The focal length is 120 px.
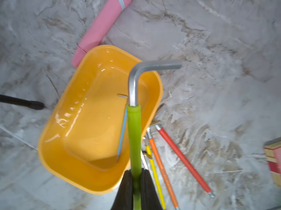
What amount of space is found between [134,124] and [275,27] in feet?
1.64

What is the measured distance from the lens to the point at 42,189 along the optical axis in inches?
9.91

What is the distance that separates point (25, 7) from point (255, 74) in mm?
592

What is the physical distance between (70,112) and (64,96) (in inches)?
2.20

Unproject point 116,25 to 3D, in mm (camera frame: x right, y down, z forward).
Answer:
(-61, -184, 295)

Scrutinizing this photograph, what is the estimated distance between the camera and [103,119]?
27.2 centimetres

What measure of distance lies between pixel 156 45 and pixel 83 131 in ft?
0.86

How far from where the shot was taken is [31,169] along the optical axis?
0.25m

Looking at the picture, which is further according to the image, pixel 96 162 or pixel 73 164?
pixel 96 162

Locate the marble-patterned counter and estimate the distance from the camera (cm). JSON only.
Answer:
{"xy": [225, 73], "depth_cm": 31.3}

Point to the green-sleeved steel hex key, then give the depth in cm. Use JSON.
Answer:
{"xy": [134, 138], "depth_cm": 7.3}

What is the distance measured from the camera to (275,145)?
298mm

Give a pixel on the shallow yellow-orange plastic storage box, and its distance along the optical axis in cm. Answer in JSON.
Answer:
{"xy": [52, 159], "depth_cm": 20.8}

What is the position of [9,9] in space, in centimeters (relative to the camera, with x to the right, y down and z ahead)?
(-30.7, -21.1, 27.5)

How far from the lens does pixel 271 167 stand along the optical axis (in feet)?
0.98

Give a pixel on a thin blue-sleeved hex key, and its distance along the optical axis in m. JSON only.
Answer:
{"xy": [122, 134], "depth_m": 0.272}

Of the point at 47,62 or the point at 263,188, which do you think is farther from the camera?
the point at 263,188

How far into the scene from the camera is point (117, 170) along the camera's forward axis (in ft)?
0.82

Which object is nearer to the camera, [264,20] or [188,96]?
[188,96]

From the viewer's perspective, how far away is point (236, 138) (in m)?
0.30

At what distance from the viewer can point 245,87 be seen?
12.42 inches
